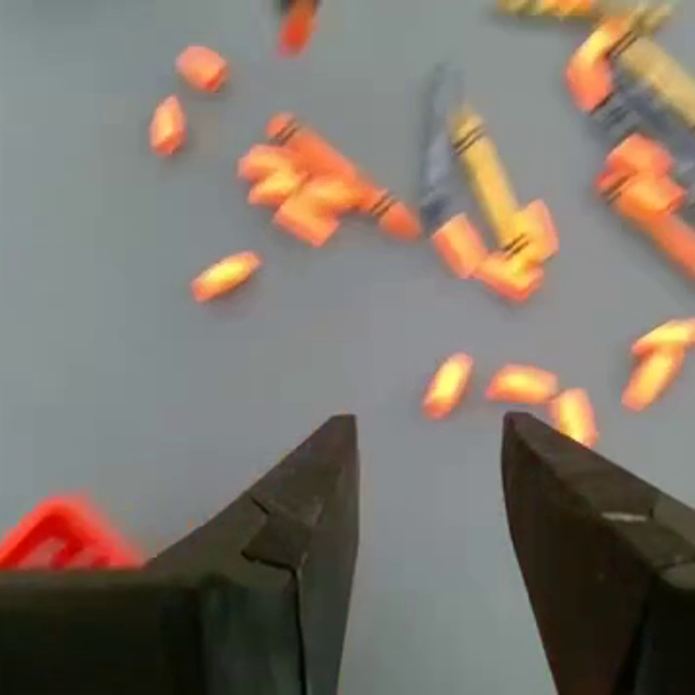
Q1. Work out the vector from the gripper's fingertips to the orange crayon stub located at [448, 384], giving x, y, z in meters along the camera axes x right, y down, z forward.
A1. (0.021, -0.002, 0.152)

Q2. What translation vector, in meters, points from the camera to the orange paper-wrapped crayon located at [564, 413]? Axes: x right, y down, z forward.
A2. (0.080, 0.028, 0.261)

